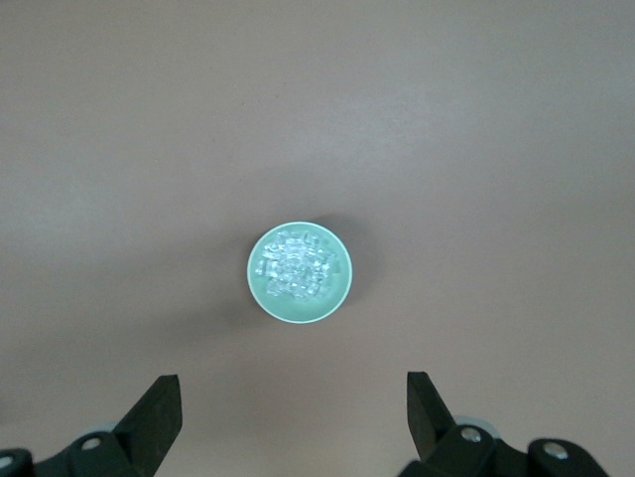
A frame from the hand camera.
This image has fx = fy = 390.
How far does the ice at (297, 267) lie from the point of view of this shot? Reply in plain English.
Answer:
The z-distance from the camera to the ice at (297, 267) is 52.0 cm.
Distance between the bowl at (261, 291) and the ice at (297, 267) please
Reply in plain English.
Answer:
The distance of the bowl at (261, 291) from the ice at (297, 267) is about 5.7 cm.
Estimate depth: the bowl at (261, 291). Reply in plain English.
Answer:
The range from the camera to the bowl at (261, 291) is 51.4 cm.
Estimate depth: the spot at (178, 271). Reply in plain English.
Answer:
Measured from the camera, the spot at (178, 271) is 54.9 cm away.
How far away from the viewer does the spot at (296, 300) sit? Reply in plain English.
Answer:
The image puts the spot at (296, 300) at a depth of 53.4 cm.
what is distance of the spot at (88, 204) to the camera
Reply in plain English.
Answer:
Along the camera's viewing axis, the spot at (88, 204) is 53.4 cm out.
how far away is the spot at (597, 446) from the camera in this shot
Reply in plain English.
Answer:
From the lens, the spot at (597, 446) is about 59.8 cm away.
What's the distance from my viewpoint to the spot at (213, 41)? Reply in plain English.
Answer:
From the lens, the spot at (213, 41) is about 50.2 cm away.
